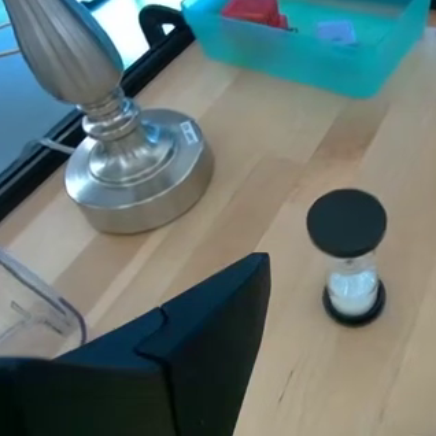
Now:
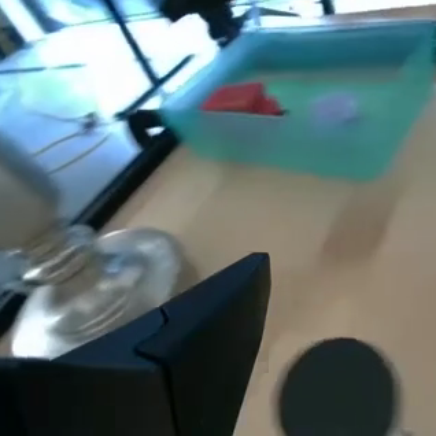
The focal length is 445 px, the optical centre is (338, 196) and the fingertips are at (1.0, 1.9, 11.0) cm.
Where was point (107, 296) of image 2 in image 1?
[144, 161]
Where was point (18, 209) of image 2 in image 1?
[94, 74]
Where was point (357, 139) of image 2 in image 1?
[356, 63]
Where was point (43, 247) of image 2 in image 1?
[101, 109]
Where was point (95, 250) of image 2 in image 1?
[138, 120]
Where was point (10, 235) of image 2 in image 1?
[82, 94]
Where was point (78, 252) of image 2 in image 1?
[128, 119]
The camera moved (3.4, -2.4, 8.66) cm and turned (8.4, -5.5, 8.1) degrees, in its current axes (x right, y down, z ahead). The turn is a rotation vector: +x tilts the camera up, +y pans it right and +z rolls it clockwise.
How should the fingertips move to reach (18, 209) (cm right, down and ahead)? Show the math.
Match in image 1: (94, 74)
Lens distortion: small
Corrected for the turn = (94, 74) rotated by (-8.4, 5.5, -8.1) degrees = (143, 176)
Parallax in x = 143 - 18 = 125 px
Pixels from centre = 143 - 338 = -195 px
Depth = (focal length * move right - pixels from centre * move ahead) / parallax = (445 * 3.4 - (-195) * 8.66) / 125 = (1513 - (-1688.7)) / 125 = 3201.7 / 125 = 25.6 cm
Right of the camera: about -18.7 cm
Down from the camera: about 0.7 cm
From the fingertips = (right, down, depth) - fingertips = (-18.7, 0.7, 25.6) - (1.0, 1.9, 11.0) = (-19.7, -1.2, 14.6) cm
If I closed now, would that point be between the fingertips? no
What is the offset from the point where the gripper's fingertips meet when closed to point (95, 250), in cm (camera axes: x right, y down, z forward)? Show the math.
Match in image 1: (138, 120)
Lens distortion: small
Corrected for the turn = (138, 120) rotated by (-8.4, 5.5, -8.1) degrees = (185, 212)
Parallax in x = 185 - 95 = 90 px
Pixels from centre = 185 - 338 = -153 px
Depth = (focal length * move right - pixels from centre * move ahead) / parallax = (445 * 3.4 - (-153) * 8.66) / 90 = (1513 - (-1324.98)) / 90 = 2837.98 / 90 = 31.5 cm
Right of the camera: about -17.4 cm
Down from the camera: about 3.8 cm
From the fingertips = (right, down, depth) - fingertips = (-17.4, 3.8, 31.5) - (1.0, 1.9, 11.0) = (-18.4, 1.9, 20.5) cm
If I closed now, would that point be between the fingertips? no
